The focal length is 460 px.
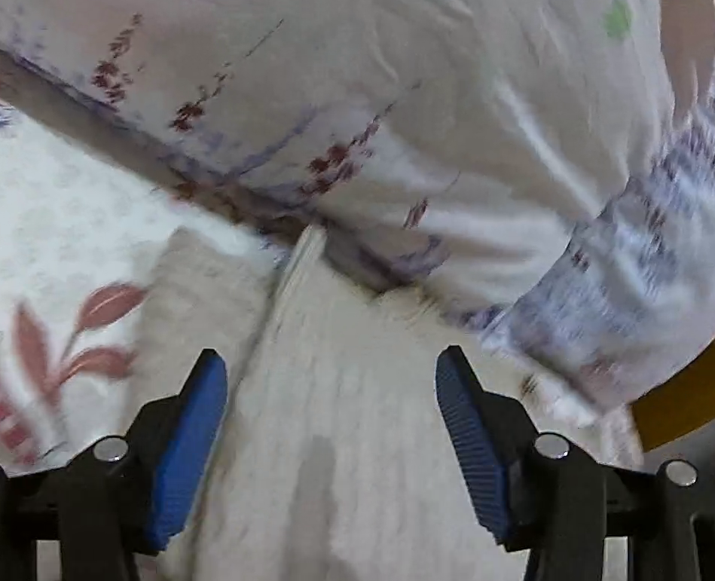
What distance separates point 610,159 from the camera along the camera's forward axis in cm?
26.0

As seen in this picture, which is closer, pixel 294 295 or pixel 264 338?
pixel 264 338

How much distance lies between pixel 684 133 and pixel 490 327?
0.830ft

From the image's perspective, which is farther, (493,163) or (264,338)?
(493,163)

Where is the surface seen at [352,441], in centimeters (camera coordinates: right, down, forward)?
(-0.2, 7.0, 20.6)

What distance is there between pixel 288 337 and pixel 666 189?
0.360 m

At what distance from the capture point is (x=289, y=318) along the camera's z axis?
21.1 centimetres

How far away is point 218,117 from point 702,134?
1.351ft

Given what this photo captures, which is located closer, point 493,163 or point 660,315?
point 493,163

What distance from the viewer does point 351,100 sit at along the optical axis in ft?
0.569

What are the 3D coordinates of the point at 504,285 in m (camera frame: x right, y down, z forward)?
(0.100, -0.002, 0.307)

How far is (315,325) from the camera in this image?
8.88 inches

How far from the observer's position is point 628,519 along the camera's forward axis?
0.223 ft

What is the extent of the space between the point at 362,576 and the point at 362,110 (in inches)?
7.67

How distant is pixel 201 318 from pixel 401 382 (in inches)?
4.88

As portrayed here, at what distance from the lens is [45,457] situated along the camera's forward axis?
11.4 centimetres

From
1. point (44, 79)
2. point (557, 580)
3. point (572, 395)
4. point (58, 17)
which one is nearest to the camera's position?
point (557, 580)

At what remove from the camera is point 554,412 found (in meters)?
0.434

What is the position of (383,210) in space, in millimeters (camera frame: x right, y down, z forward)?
(13, -40, 231)

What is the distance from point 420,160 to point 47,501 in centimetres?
19.3

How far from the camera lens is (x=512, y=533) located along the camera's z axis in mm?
69

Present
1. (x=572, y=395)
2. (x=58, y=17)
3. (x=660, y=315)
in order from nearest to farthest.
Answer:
(x=58, y=17)
(x=660, y=315)
(x=572, y=395)

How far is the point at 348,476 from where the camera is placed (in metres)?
0.194
